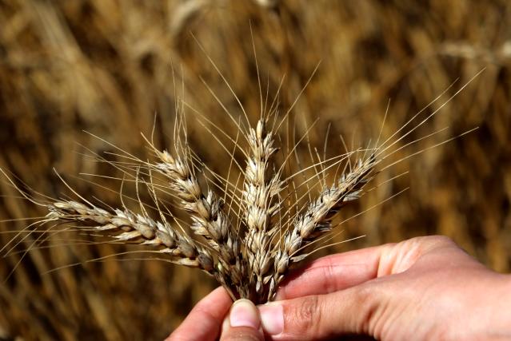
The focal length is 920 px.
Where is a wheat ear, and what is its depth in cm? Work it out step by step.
Position in the image: (260, 204)
Endpoints: (258, 300), (261, 118)
Apparent span = √((261 − 258)² + (300 − 118)²) = 182 px
True span ≈ 7.5 cm
Distance = focal length × true span ÷ apparent span = 920 × 7.5 ÷ 182 = 37.9 cm
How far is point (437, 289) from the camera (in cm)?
38.2
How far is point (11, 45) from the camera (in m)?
0.525
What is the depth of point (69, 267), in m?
0.546
